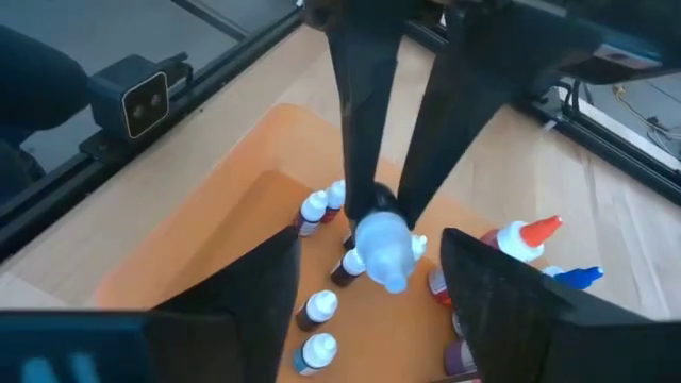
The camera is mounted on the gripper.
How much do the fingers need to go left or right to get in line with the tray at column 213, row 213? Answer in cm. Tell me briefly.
Maybe 11 centimeters to the left.

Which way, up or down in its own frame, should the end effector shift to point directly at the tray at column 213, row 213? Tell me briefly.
Move the gripper down.

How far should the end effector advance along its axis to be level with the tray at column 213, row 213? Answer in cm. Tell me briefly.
Still 14 centimeters.

